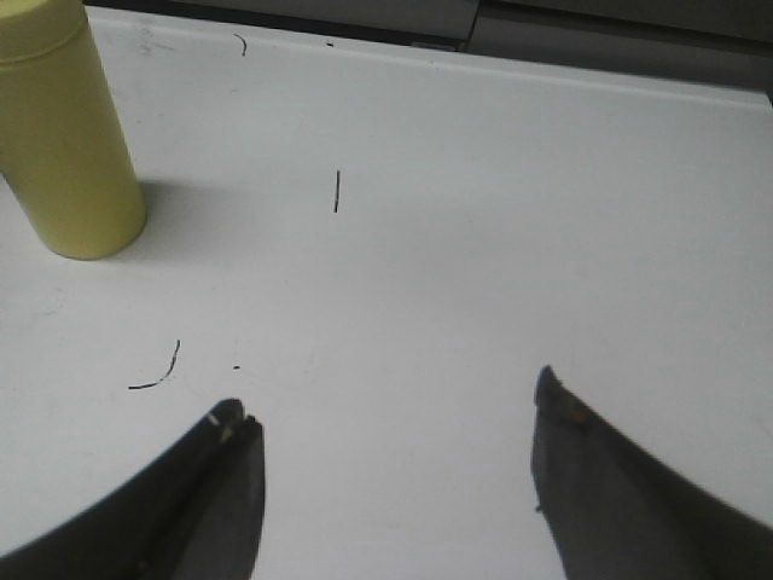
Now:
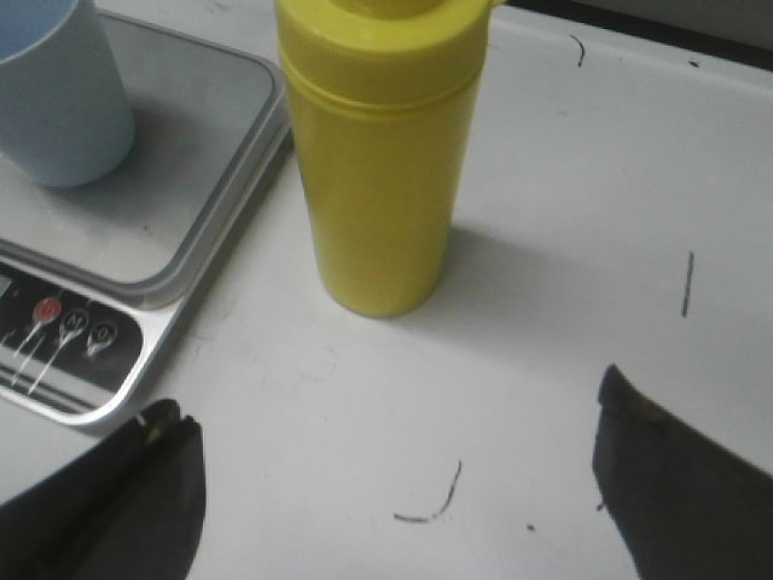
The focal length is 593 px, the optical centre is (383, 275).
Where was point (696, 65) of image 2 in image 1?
[332, 45]
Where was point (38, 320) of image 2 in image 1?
out of view
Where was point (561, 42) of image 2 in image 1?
[226, 40]
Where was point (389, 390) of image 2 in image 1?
[114, 306]
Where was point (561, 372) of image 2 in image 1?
[250, 266]
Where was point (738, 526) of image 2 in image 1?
on the gripper
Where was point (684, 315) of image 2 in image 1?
[336, 212]
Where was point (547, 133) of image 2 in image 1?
[223, 106]
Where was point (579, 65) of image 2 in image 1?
[243, 55]
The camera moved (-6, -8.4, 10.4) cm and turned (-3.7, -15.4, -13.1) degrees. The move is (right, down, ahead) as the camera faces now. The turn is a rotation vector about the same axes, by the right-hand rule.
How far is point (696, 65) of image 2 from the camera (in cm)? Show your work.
Same point in image 1: (332, 45)
Lens distortion: small
Corrected for the turn = (332, 45) rotated by (3.7, 15.4, 13.1) degrees = (554, 6)
Shift in x = 554 - 696 = -142 px
Pixels from centre = 554 - 383 = 171 px
Depth = (focal length × move right - pixels from centre × move ahead) / shift = (593 × (-6) - 171 × 10.4) / (-142) = (-3558 - 1778.4) / (-142) = -5336.4 / (-142) = 37.6 cm
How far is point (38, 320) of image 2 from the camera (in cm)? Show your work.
Same point in image 1: out of view, so can't triangulate
Depth by eye ≈ 26.7 cm
